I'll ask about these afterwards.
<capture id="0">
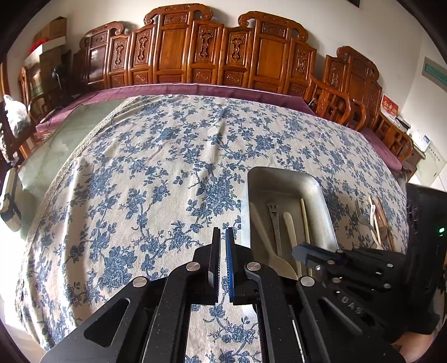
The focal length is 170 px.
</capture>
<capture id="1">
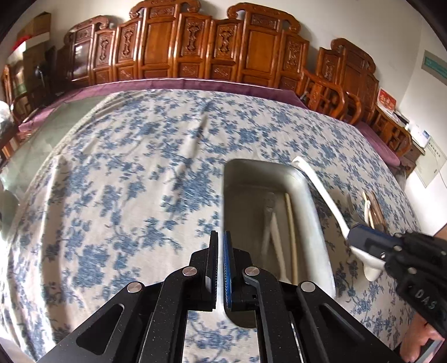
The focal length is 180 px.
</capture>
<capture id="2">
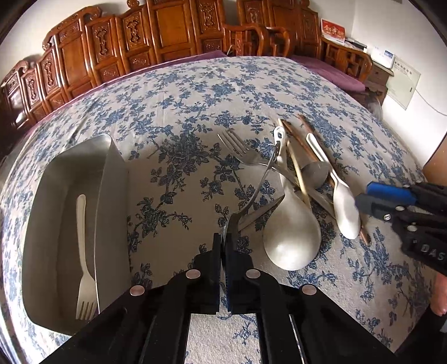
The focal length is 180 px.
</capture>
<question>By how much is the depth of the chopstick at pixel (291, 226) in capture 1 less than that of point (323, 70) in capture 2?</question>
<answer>0.508 m</answer>
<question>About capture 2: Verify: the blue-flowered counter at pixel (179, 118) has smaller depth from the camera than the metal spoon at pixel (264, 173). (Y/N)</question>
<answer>N</answer>
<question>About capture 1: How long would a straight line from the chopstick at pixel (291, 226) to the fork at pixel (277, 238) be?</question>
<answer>roughly 0.030 m</answer>
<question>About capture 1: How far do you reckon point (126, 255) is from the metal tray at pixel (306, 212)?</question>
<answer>roughly 0.243 m</answer>
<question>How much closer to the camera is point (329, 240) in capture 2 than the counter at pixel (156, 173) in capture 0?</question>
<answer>0.149 m</answer>
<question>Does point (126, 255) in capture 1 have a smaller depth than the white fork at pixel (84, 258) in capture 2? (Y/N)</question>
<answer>N</answer>
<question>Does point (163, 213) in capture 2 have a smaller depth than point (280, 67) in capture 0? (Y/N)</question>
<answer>Y</answer>
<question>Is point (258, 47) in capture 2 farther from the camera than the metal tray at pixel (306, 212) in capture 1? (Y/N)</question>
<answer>Y</answer>
